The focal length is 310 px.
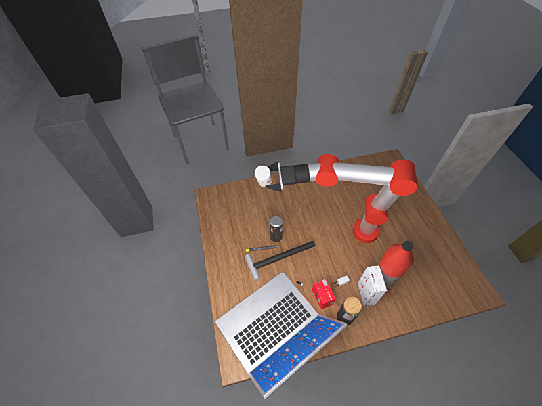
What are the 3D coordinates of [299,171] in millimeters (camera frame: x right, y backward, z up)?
(104, -1127, 114)

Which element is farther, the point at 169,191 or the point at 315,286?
the point at 169,191

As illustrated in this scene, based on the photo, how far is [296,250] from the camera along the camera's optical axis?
1.27 metres

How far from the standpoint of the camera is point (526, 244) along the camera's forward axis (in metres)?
2.10

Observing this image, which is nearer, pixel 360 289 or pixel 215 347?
pixel 360 289

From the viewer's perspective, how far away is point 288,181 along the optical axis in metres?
1.14

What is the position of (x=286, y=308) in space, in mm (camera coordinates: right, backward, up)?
(56, -1146, -386)

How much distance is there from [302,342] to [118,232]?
5.776 feet

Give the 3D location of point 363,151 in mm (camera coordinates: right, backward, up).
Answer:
(831, -2812, 466)

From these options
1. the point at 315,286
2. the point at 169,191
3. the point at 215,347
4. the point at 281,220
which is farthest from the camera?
the point at 169,191

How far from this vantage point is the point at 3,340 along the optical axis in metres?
1.91

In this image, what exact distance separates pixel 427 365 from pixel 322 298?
117.2 centimetres

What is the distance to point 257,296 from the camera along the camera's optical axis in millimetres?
1173

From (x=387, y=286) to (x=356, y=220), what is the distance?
1.106ft

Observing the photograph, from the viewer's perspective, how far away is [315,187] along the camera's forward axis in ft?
4.87

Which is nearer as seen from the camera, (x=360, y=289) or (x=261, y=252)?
(x=360, y=289)

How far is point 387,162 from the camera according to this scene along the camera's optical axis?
5.160 ft

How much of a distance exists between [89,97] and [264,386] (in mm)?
1589

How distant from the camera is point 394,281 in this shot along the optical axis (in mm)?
1090

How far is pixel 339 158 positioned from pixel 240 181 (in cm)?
148.6

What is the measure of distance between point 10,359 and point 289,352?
1.87 m

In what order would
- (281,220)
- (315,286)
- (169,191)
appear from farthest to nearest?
(169,191) → (281,220) → (315,286)

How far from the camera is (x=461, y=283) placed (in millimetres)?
1205
